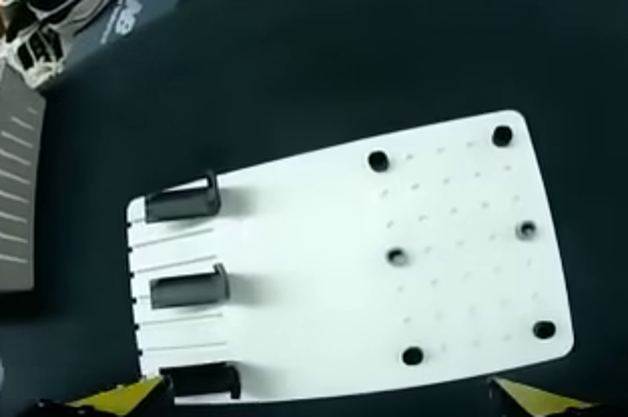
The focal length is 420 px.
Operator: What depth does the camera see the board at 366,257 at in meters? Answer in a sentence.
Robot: I'd estimate 0.260 m.
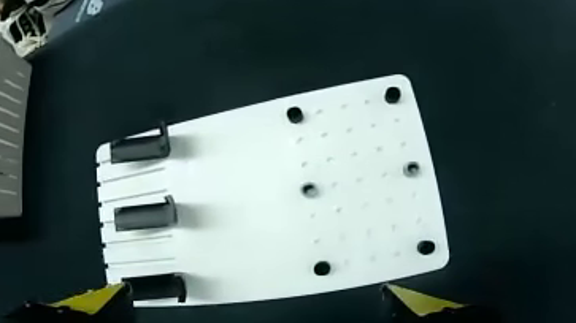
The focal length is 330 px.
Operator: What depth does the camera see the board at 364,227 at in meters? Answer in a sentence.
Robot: I'd estimate 0.240 m.
